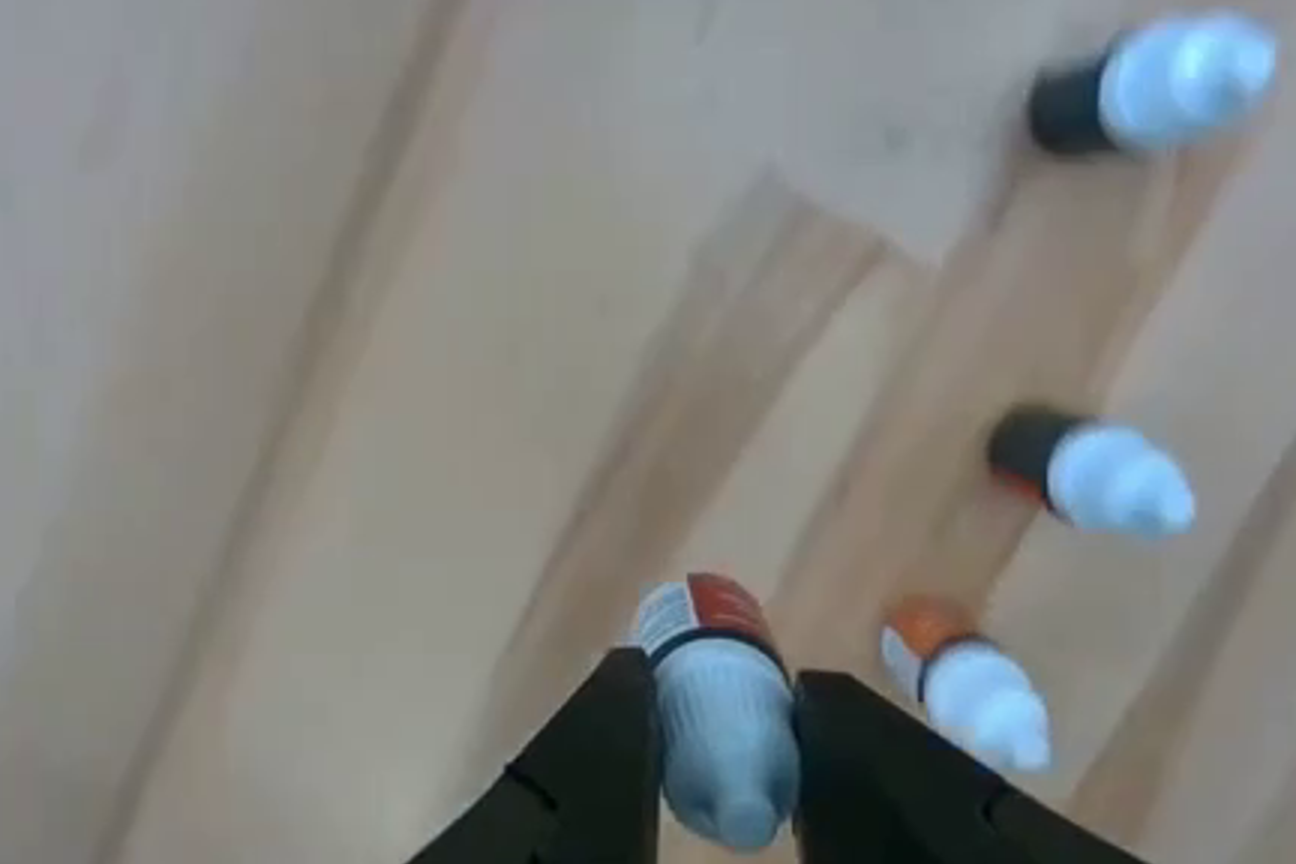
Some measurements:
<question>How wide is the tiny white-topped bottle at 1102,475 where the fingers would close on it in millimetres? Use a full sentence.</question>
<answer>The tiny white-topped bottle at 1102,475 has a width of 18 millimeters.</answer>
